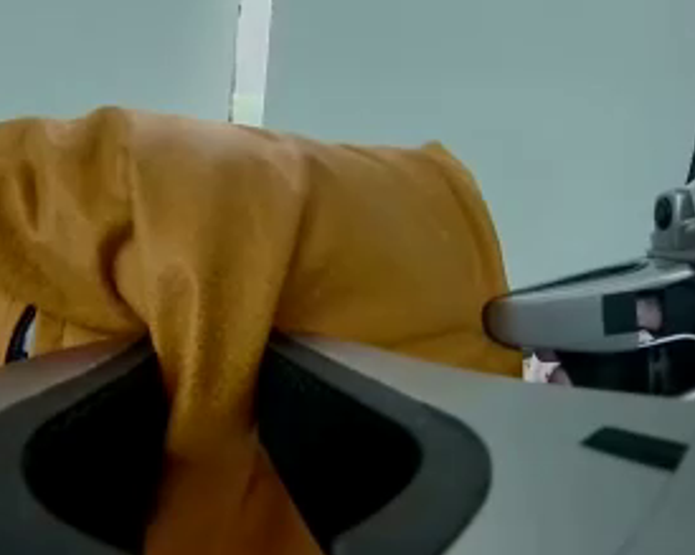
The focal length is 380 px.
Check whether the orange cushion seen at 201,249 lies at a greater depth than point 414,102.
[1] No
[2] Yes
1
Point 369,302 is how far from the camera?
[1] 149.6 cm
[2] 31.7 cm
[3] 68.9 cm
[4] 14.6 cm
4
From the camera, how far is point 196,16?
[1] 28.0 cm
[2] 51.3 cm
2
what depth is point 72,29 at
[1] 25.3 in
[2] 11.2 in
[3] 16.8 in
3
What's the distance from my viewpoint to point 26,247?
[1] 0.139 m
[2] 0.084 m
2
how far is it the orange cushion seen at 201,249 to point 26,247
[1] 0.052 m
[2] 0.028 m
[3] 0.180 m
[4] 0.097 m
1
